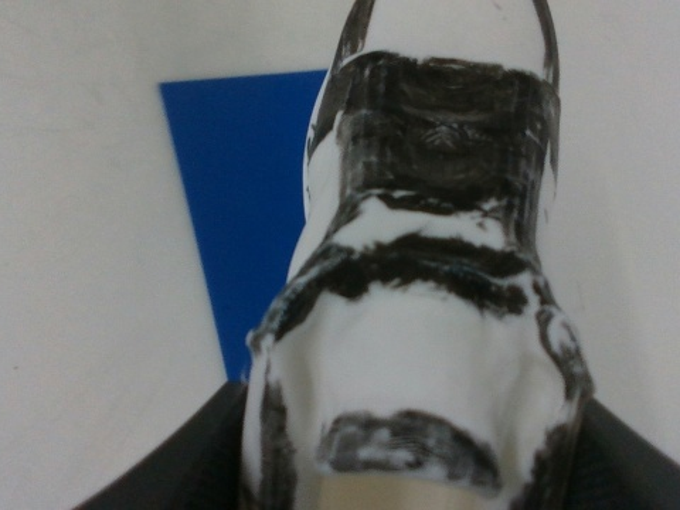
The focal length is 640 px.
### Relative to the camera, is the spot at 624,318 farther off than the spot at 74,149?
Yes.

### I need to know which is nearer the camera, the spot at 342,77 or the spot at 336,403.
spot at 336,403

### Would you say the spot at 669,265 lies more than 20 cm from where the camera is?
Yes.

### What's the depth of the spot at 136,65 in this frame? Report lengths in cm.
24.6

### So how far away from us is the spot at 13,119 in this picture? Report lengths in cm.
22.9

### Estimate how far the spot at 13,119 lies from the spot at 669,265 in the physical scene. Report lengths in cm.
29.6

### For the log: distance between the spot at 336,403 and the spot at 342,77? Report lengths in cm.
6.2

